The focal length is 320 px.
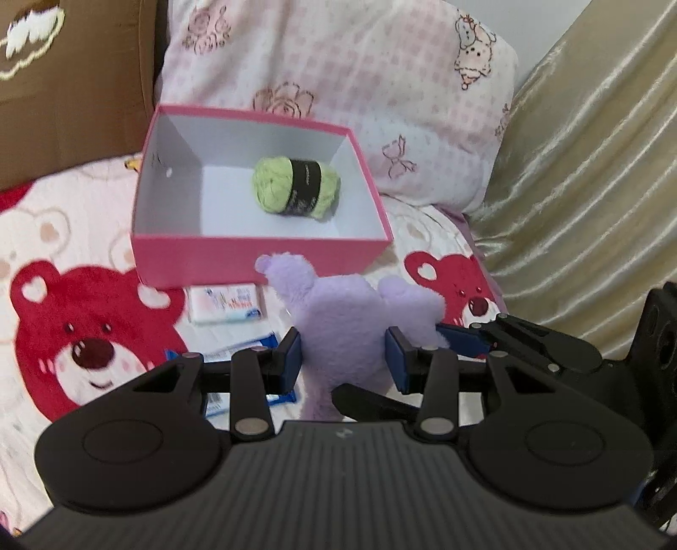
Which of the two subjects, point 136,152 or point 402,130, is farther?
point 402,130

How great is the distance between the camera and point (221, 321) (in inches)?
13.11

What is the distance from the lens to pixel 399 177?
1.756 feet

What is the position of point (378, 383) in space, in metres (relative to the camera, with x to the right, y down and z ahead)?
(0.018, 0.059, 0.144)

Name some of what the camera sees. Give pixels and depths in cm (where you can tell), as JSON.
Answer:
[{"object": "pink box", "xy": [211, 262], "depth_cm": 30.2}, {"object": "bear-print bedspread", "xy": [85, 330], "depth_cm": 25.5}, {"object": "green yarn ball", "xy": [295, 190], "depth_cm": 40.7}, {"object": "small tissue pack", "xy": [224, 303], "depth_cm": 33.9}, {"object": "purple plush toy", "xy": [342, 321], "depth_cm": 14.3}, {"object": "blue packet", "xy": [250, 346]}]

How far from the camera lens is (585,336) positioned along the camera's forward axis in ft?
2.092

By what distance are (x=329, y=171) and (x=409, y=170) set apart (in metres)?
0.169

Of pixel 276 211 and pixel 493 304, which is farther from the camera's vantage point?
pixel 493 304

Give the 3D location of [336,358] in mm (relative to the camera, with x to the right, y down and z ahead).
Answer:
(-2, 45, 139)

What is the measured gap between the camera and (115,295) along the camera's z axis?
29.3 centimetres

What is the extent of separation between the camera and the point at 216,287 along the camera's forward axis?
34.3 centimetres

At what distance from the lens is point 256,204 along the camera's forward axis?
441 mm

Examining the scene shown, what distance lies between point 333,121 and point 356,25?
159 millimetres

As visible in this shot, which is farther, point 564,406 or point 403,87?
point 403,87

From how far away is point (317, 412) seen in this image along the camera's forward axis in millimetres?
139

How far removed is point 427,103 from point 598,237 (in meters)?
0.536

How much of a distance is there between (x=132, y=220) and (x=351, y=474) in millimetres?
283

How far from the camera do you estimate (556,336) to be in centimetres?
17.4
